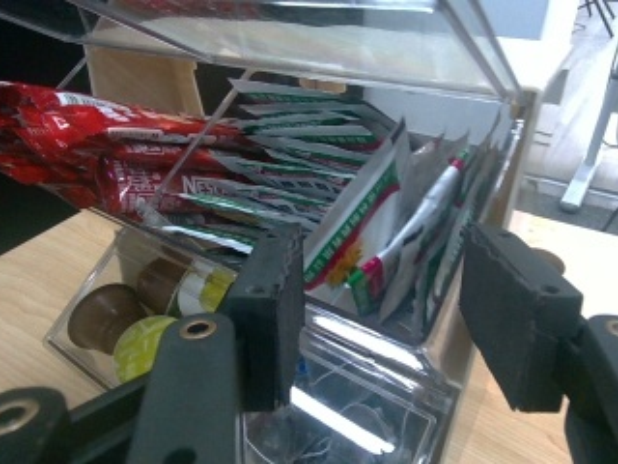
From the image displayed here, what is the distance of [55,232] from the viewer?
56.0 cm

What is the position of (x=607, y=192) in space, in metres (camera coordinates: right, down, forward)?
(1.198, -0.159, 1.570)

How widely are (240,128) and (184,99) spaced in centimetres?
15.0

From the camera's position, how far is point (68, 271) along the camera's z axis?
0.493 metres

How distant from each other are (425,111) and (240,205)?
0.084 m

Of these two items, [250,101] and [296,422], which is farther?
[296,422]

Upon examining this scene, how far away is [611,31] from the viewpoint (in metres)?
3.073

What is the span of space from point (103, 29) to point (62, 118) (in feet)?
0.382

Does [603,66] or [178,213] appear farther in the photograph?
[603,66]

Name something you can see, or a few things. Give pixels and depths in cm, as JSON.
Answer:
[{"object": "green-and-white sachets", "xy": [394, 232], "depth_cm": 14.3}]

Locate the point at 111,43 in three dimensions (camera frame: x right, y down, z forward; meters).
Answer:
(-0.114, -0.110, 0.255)

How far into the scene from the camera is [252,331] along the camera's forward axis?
7.1 cm

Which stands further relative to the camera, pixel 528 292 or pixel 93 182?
pixel 93 182

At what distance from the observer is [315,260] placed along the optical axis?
14.3 centimetres

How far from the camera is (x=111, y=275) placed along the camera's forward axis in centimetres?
32.7

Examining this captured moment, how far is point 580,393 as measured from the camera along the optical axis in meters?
0.063

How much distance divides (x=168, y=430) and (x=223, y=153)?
170mm

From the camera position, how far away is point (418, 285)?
13.9 cm
